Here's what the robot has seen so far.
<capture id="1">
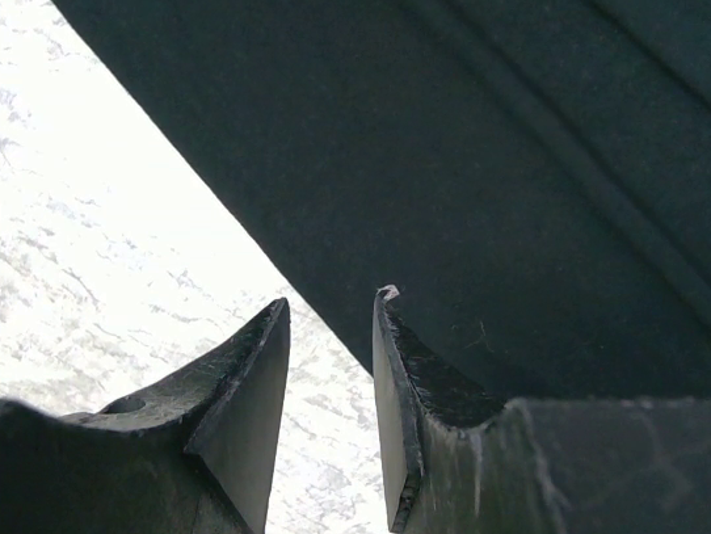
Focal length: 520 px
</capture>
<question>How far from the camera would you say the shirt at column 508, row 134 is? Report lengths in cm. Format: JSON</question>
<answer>{"result_cm": 21.6}</answer>
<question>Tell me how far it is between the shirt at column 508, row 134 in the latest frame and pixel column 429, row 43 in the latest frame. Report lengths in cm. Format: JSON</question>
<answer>{"result_cm": 5.1}</answer>
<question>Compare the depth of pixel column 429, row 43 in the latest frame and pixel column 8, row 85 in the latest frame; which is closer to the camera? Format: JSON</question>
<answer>{"result": "pixel column 429, row 43 in the latest frame"}</answer>
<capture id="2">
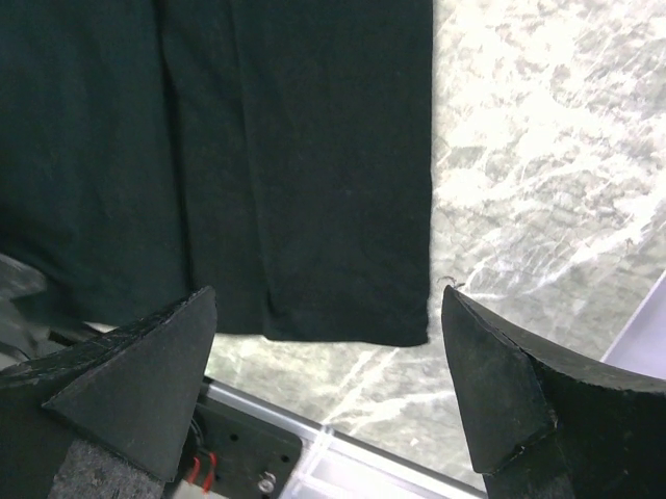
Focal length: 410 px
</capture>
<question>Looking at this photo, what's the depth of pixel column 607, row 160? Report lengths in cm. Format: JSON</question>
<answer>{"result_cm": 23.9}</answer>
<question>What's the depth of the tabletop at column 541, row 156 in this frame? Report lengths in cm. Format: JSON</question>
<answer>{"result_cm": 24.1}</answer>
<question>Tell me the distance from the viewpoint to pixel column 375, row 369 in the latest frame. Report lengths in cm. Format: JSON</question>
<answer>{"result_cm": 28.4}</answer>
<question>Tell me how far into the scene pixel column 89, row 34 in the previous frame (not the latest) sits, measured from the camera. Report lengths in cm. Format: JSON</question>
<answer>{"result_cm": 24.7}</answer>
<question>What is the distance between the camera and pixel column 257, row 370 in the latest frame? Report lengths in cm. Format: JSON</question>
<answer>{"result_cm": 28.9}</answer>
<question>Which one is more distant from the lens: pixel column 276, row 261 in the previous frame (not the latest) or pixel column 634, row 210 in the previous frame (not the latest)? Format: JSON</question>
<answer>{"result": "pixel column 276, row 261 in the previous frame (not the latest)"}</answer>
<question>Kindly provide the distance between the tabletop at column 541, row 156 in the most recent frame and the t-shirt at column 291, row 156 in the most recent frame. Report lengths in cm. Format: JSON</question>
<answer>{"result_cm": 14.8}</answer>
